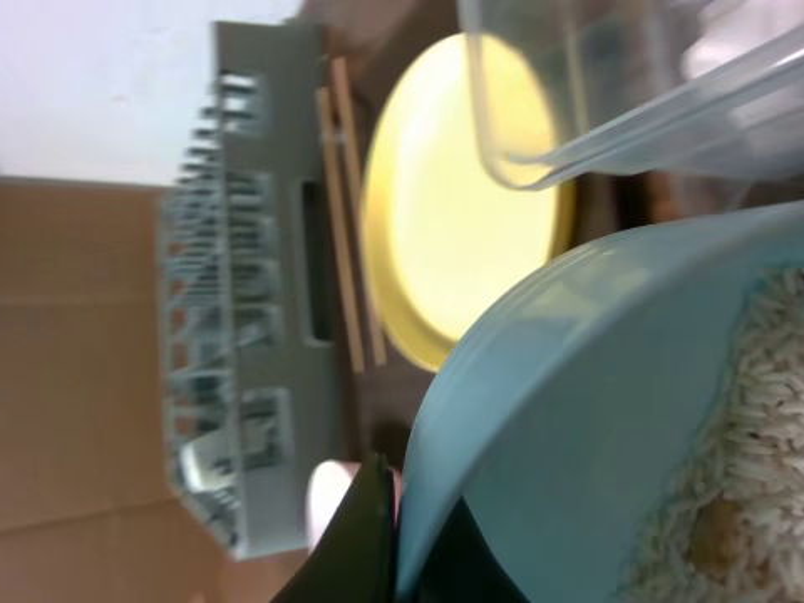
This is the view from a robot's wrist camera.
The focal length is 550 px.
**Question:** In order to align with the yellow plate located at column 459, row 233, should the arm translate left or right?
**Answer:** Right, as far as I can tell.

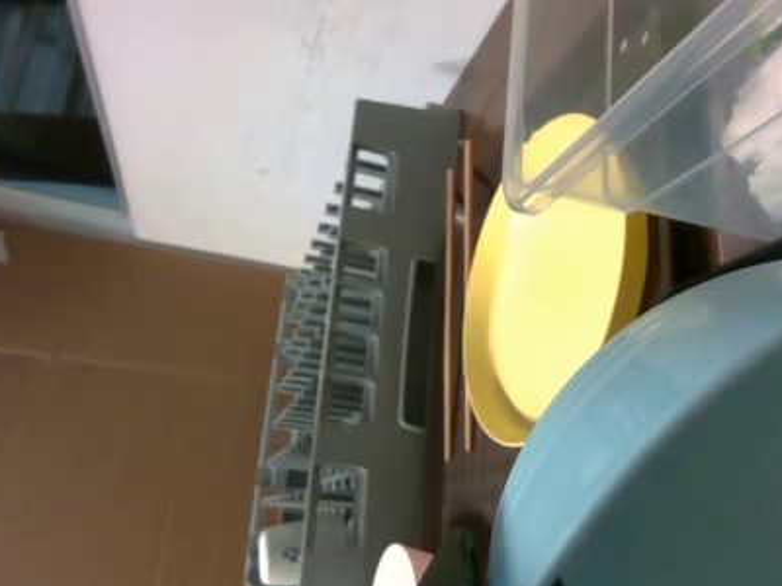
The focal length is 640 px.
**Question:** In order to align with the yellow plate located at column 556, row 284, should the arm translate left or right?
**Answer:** Right, as far as I can tell.

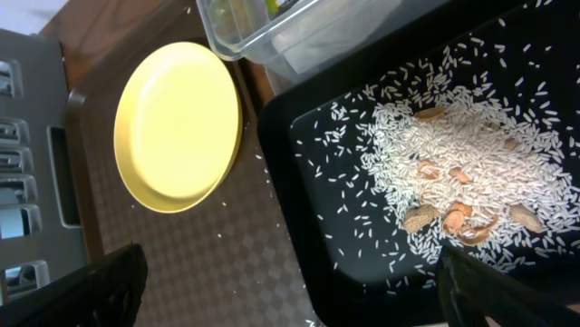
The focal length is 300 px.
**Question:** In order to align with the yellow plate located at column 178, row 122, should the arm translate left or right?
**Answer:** Left, as far as I can tell.

